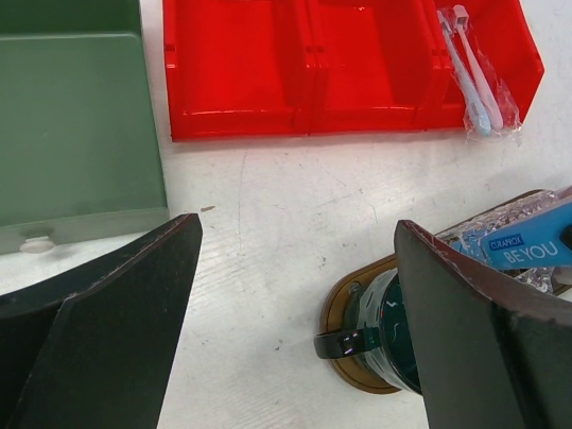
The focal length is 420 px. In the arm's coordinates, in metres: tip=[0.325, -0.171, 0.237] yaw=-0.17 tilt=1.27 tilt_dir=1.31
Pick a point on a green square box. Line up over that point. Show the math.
Green square box: pixel (68, 171)
Going straight down, the gripper lands at: (234, 291)
Gap right in the image: about -0.145 m
Gap up in the image: about 0.089 m
Image right, in the arm's axes = (cos(yaw), sin(yaw)) = (cos(-0.17), sin(-0.17)) = (0.986, -0.169)
Image up, in the arm's axes = (-sin(yaw), cos(yaw)) = (0.169, 0.986)
Move = gap right * image right + gap up * image up = -0.145 * (0.986, -0.169) + 0.089 * (0.169, 0.986) = (-0.128, 0.112) m
Goal = tip + move = (0.325, -0.171) + (-0.128, 0.112) = (0.197, -0.059) m
Length of the move = sqrt((-0.128)^2 + 0.112^2) = 0.170 m
Lined up before moving (within 0.02 m)? 0.170 >= 0.02, so no
